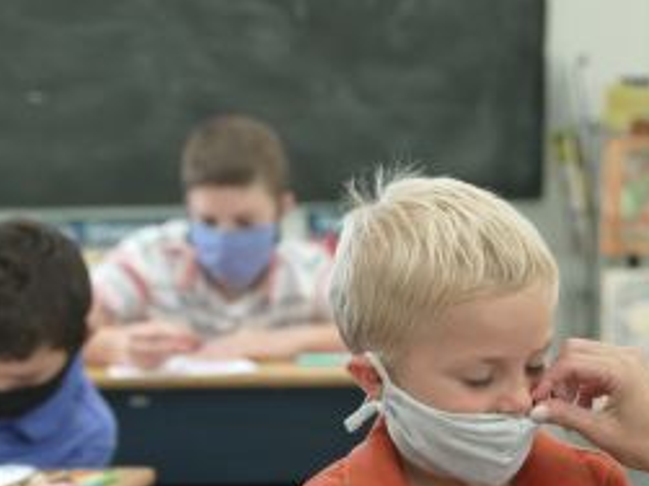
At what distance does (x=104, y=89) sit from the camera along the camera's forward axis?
557 cm

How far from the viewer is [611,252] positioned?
6.02 metres

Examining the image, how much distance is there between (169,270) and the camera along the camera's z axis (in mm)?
4589

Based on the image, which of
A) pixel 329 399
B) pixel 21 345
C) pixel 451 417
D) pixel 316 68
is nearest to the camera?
pixel 451 417

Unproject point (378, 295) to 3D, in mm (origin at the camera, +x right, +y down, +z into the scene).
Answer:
(54, 53, 2059)

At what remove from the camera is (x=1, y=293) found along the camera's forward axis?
10.1 ft

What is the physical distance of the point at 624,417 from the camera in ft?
6.65

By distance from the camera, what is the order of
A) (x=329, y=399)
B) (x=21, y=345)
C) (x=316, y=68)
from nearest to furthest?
(x=21, y=345) < (x=329, y=399) < (x=316, y=68)

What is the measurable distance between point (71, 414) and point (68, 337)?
0.20 m

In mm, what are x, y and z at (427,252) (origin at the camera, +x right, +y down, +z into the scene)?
(102, 9, 2038)

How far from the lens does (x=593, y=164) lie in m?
6.25

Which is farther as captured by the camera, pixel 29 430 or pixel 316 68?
pixel 316 68

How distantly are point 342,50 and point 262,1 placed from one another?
0.28 meters

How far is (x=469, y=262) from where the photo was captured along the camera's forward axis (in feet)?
6.64

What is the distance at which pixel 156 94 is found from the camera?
222 inches

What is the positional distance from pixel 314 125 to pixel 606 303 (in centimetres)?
100

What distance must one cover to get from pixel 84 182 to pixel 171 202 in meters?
0.25

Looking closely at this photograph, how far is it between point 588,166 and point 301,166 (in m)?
0.95

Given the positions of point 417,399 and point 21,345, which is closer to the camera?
point 417,399

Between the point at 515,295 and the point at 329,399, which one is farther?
the point at 329,399

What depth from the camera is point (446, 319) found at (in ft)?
6.66

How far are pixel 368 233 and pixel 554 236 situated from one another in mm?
4284

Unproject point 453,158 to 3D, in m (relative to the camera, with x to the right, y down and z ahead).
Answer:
(0.38, -0.25, 6.12)
